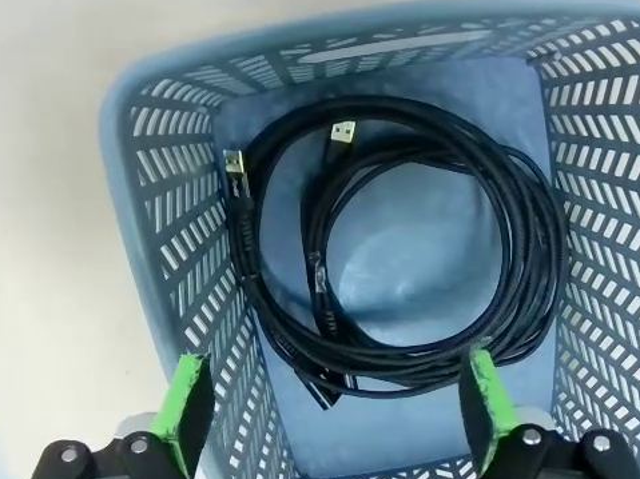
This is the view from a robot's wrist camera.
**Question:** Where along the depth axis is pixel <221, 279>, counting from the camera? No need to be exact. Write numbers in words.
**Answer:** Twenty-five centimetres

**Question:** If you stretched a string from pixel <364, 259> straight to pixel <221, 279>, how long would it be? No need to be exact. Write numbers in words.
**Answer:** Nine centimetres

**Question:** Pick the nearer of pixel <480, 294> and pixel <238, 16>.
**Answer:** Pixel <238, 16>

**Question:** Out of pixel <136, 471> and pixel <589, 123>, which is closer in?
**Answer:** Pixel <136, 471>

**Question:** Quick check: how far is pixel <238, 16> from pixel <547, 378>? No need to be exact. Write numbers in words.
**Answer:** Thirty-two centimetres

